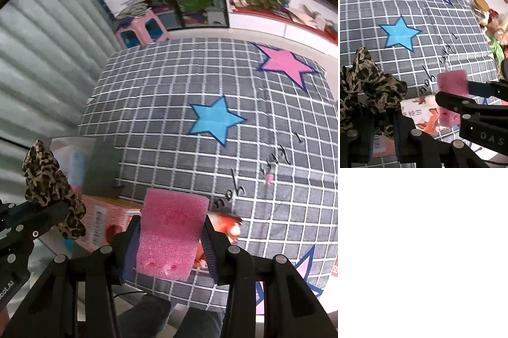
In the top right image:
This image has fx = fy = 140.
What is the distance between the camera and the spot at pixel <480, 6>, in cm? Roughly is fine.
64
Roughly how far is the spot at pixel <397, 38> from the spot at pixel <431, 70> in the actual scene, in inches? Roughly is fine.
6
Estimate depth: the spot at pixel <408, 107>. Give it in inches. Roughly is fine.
12
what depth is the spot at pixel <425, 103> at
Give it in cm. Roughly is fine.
32
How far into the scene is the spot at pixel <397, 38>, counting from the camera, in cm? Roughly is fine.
40
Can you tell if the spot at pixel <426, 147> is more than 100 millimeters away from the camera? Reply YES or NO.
NO
